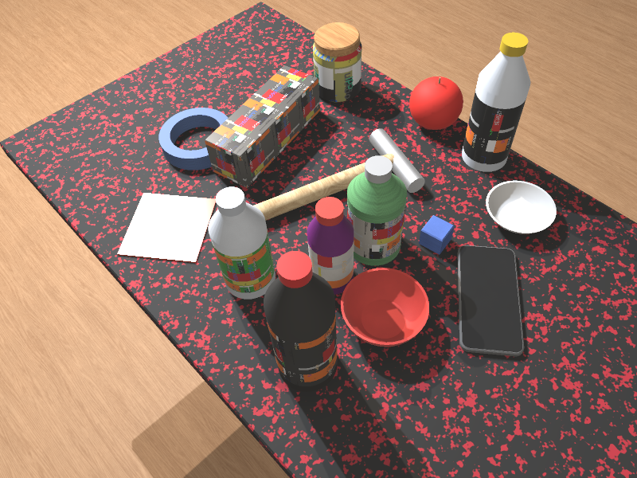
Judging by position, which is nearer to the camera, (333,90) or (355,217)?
(355,217)

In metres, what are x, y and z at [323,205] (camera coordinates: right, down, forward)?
(0.005, -0.035, 0.609)

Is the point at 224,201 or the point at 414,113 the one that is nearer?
the point at 224,201

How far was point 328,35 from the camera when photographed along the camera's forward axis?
33.37 inches

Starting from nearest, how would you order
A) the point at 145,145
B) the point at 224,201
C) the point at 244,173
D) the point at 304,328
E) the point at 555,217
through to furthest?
the point at 304,328 < the point at 224,201 < the point at 555,217 < the point at 244,173 < the point at 145,145

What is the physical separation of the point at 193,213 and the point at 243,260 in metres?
0.182

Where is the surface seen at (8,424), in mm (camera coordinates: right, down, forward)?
(-680, 406, 1256)

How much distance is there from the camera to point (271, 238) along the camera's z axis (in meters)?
0.755

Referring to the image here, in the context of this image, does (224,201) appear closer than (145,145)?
Yes

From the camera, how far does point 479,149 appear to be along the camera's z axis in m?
0.781

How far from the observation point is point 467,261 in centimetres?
71.0

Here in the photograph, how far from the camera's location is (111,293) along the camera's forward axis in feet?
4.746

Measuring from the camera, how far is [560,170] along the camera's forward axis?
1.630m

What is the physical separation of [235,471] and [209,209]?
64.8 cm

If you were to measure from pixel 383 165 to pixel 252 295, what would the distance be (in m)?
0.224

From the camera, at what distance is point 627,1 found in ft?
6.922

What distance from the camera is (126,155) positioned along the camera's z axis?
859 millimetres

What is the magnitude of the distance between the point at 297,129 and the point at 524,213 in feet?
1.139

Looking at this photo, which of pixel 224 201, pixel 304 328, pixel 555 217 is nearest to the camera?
pixel 304 328

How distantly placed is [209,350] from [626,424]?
1.489ft

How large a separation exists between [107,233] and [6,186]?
111.8 cm

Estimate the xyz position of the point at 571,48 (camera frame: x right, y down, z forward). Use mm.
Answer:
(864, -652, 1959)

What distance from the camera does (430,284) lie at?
70.2 centimetres
